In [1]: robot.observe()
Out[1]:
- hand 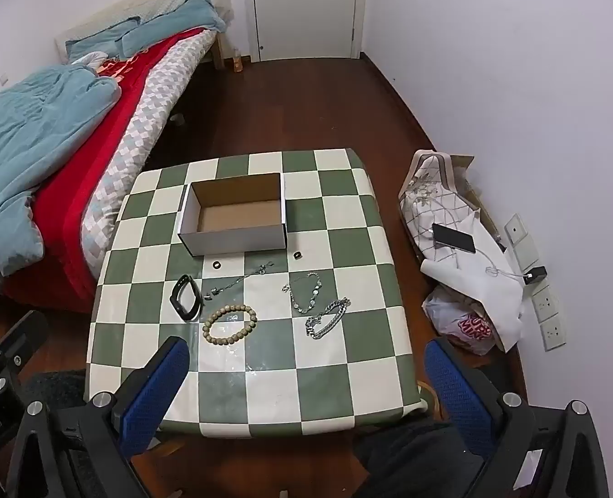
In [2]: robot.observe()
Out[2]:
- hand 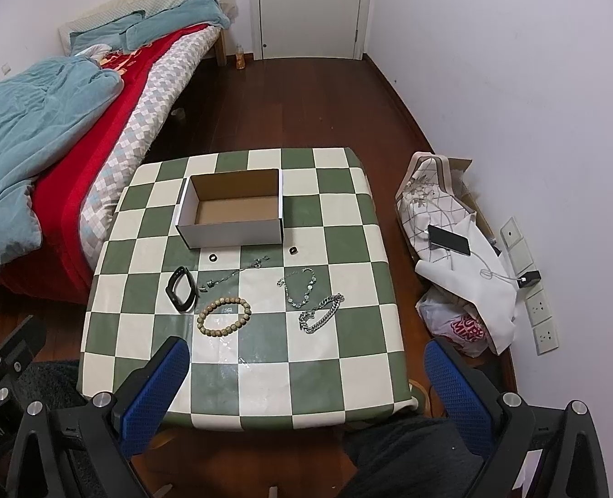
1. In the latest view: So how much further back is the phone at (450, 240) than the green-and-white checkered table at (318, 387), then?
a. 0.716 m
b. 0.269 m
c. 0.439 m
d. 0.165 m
c
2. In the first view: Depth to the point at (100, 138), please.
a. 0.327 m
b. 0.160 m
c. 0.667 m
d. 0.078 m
c
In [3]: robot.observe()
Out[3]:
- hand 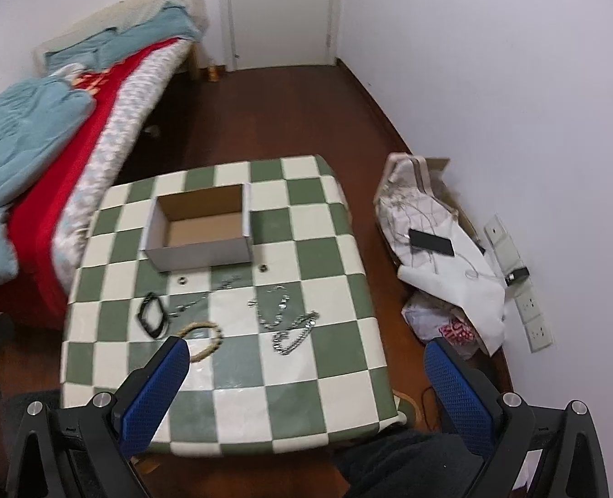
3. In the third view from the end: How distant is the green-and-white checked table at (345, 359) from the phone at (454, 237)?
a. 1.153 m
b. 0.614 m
b
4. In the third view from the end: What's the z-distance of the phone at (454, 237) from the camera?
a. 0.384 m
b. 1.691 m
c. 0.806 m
c
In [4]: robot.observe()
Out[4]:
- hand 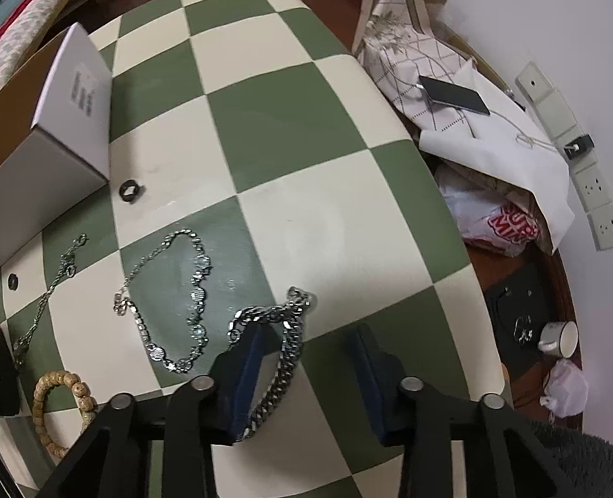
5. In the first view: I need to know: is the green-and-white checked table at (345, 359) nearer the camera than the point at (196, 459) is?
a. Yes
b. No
a
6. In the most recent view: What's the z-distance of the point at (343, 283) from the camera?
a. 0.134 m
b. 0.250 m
a
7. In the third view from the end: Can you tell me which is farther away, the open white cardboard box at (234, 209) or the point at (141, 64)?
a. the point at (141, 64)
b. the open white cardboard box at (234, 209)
a
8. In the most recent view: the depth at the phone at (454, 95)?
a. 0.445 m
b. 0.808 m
a
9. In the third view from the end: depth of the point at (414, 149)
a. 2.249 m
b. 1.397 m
b
